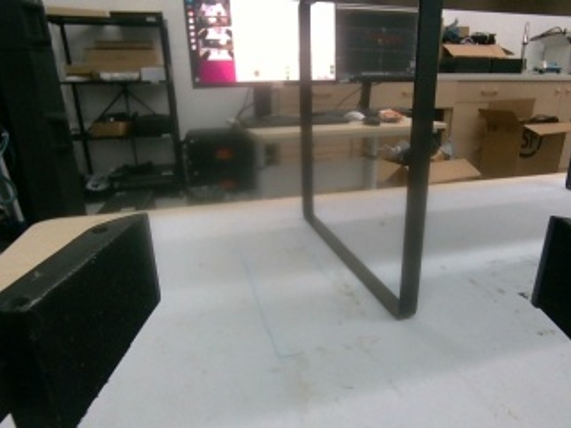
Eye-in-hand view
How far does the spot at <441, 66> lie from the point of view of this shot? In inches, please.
109.3 in

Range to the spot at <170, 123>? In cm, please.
280.7 cm

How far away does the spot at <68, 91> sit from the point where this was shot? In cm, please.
284.1 cm

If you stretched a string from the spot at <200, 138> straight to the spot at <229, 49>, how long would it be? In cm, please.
121.7 cm

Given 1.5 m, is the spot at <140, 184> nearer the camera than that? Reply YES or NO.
NO

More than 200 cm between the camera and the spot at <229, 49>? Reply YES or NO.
NO

